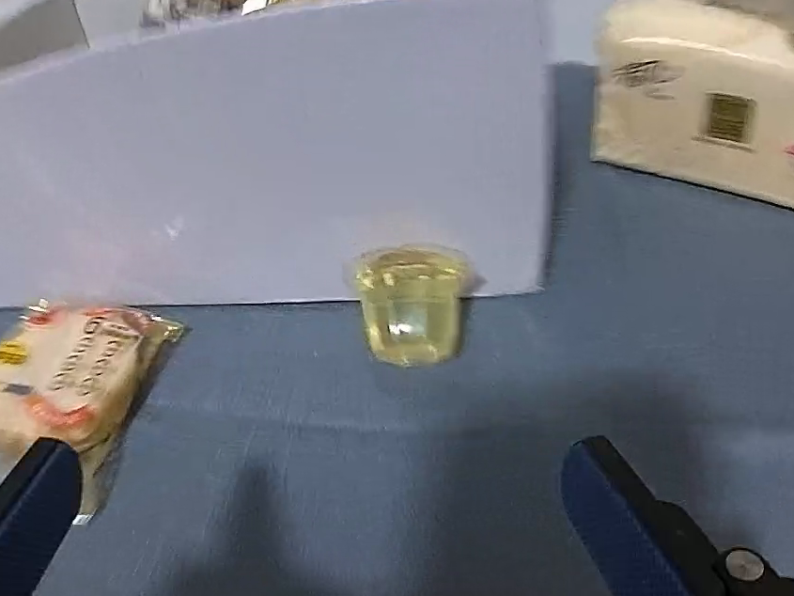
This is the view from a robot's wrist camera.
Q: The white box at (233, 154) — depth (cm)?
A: around 18.8 cm
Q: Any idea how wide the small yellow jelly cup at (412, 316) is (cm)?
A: around 3.6 cm
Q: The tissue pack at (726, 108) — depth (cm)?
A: around 20.4 cm
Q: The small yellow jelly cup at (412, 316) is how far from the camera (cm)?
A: around 19.5 cm
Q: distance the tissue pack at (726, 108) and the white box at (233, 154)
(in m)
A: around 0.216 m
